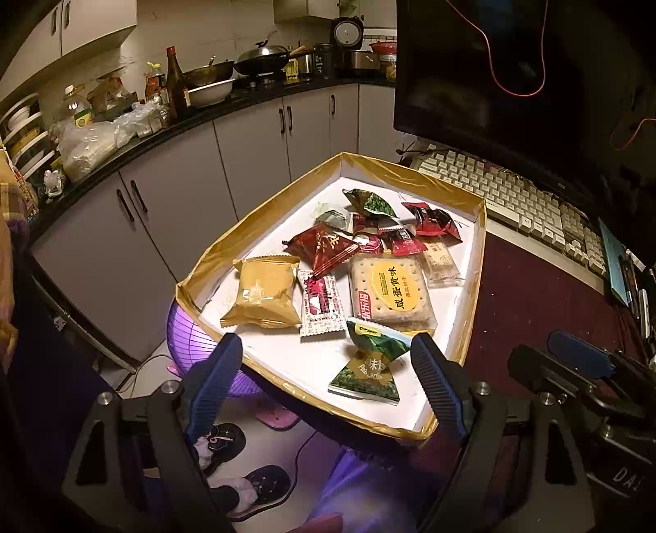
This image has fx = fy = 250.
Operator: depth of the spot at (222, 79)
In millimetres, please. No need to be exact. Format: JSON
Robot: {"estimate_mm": 787}
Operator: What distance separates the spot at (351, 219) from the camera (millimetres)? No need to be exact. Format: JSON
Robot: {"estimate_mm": 295}
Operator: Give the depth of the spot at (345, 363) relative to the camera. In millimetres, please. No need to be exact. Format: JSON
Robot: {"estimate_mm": 186}
